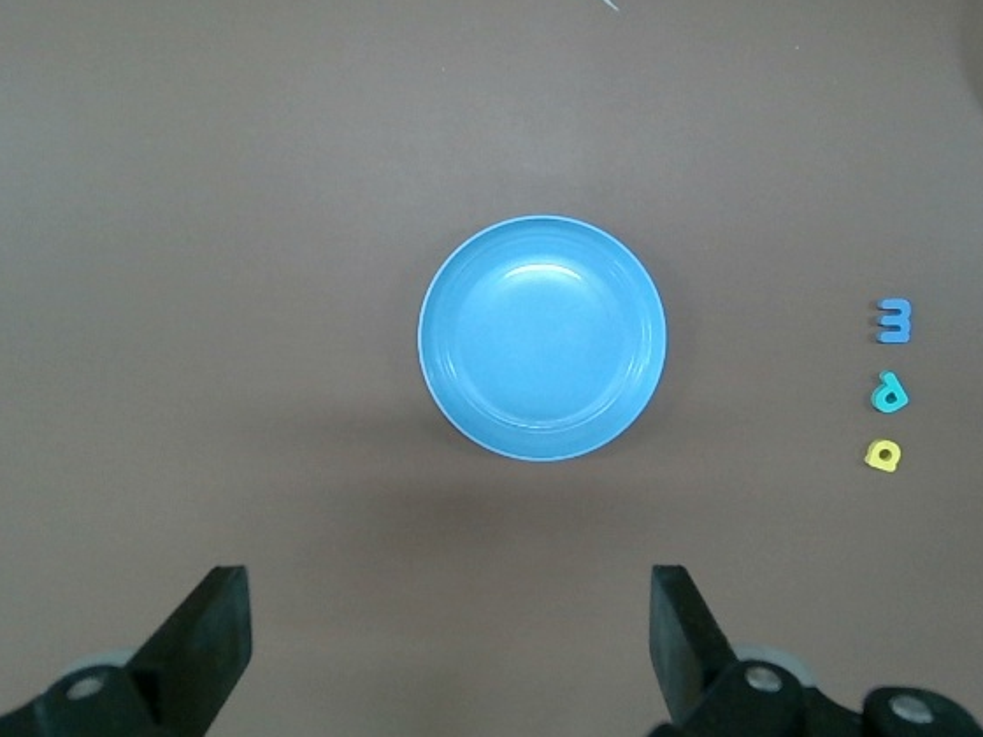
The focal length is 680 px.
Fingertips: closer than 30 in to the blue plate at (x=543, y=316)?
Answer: Yes.
